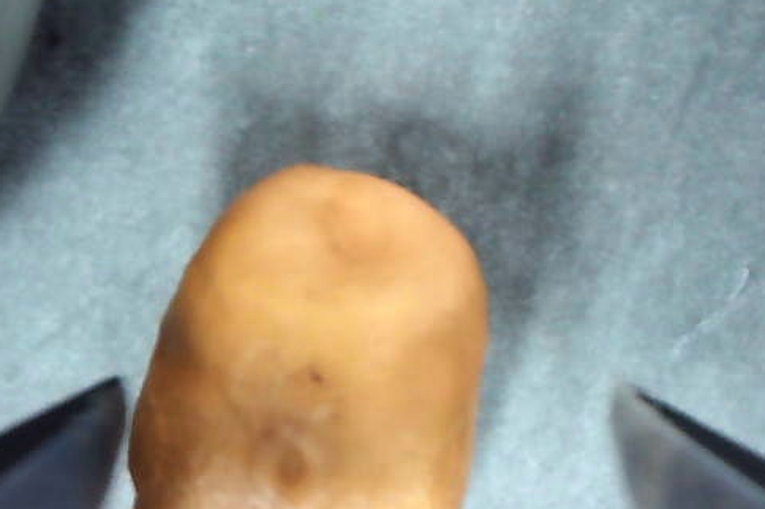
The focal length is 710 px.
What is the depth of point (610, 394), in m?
0.152
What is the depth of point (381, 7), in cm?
14.5
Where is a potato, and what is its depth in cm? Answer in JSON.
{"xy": [304, 427], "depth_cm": 9.6}
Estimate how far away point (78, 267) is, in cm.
15.8
